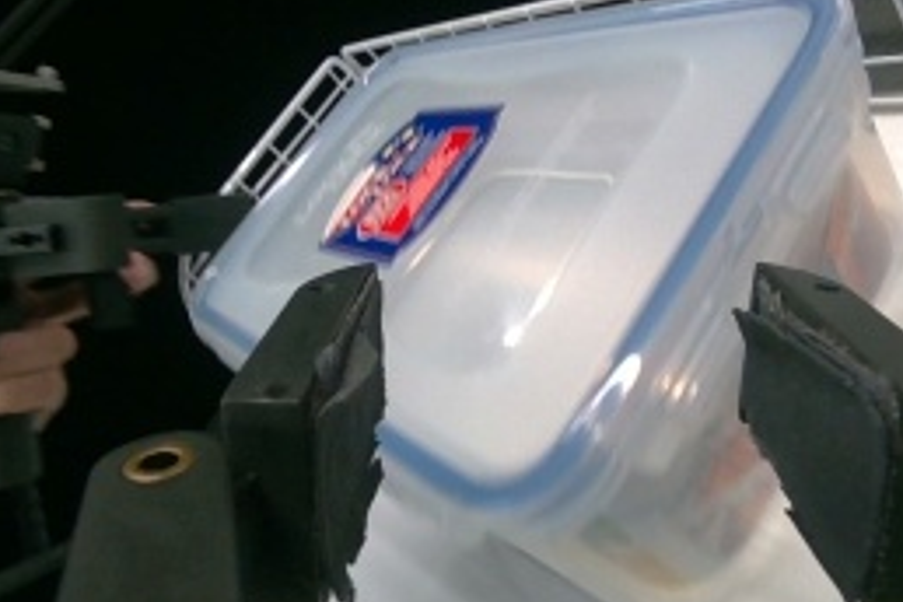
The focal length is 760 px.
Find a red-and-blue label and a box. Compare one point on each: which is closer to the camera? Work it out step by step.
Red-and-blue label: at (421, 166), depth ≈ 22.1 cm
Box: at (544, 138), depth ≈ 19.1 cm
Depths: 19.1 < 22.1
Answer: box
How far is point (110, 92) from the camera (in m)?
1.06
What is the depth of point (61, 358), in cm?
31.7
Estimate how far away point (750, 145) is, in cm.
14.6
